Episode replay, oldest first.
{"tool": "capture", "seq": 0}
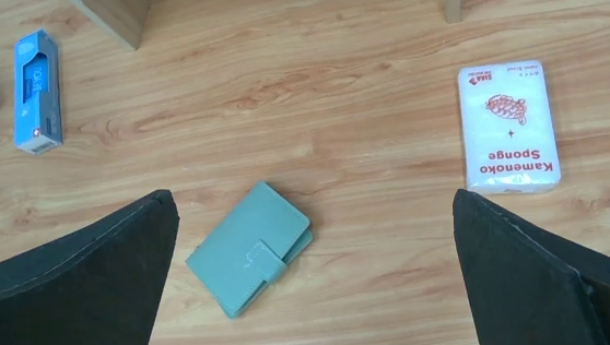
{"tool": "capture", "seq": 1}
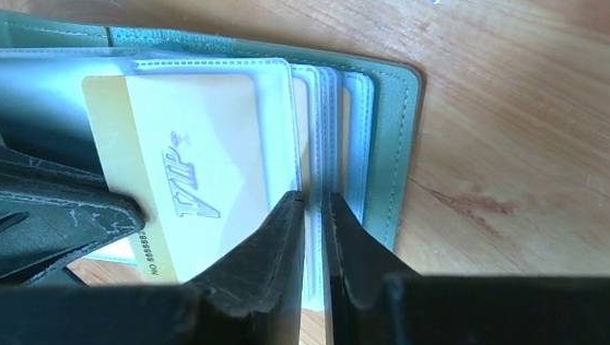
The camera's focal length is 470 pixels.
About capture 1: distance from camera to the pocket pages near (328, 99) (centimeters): 13
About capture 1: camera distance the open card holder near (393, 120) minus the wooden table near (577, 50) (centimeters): 3
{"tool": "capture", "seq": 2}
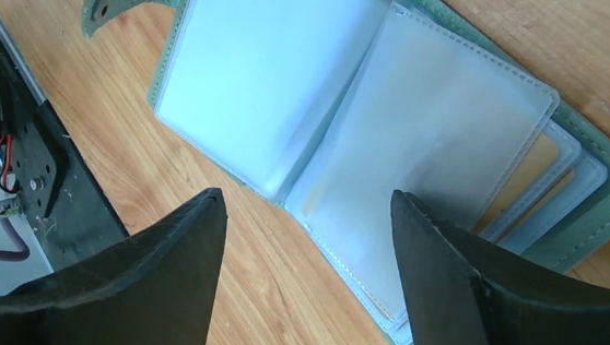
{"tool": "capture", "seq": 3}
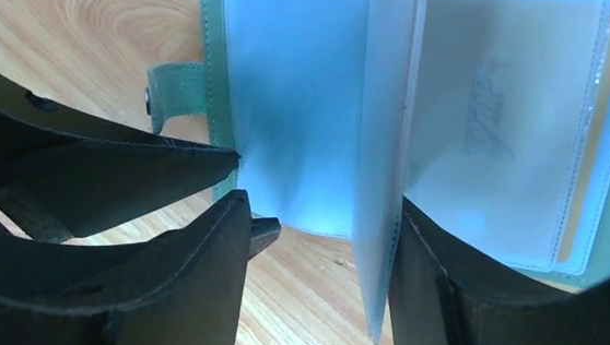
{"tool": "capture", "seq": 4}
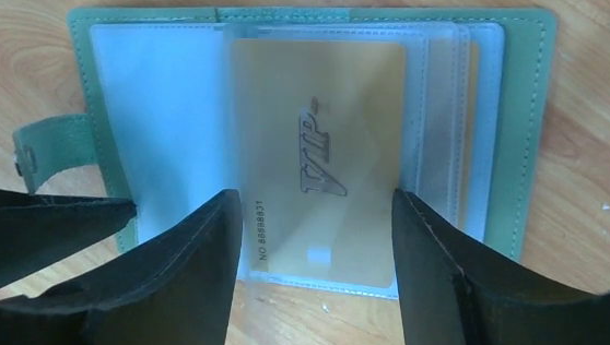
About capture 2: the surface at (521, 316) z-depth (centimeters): 6
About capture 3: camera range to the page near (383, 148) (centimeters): 14
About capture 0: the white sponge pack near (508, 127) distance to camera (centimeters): 38
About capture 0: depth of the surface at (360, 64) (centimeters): 47
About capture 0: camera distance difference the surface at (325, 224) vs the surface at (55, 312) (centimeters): 35
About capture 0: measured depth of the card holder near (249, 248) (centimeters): 42
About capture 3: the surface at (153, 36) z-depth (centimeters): 19
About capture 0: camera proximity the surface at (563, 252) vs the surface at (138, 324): surface at (563, 252)
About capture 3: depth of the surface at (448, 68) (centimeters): 15
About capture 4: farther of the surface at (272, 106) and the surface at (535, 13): surface at (272, 106)
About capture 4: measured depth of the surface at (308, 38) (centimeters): 15
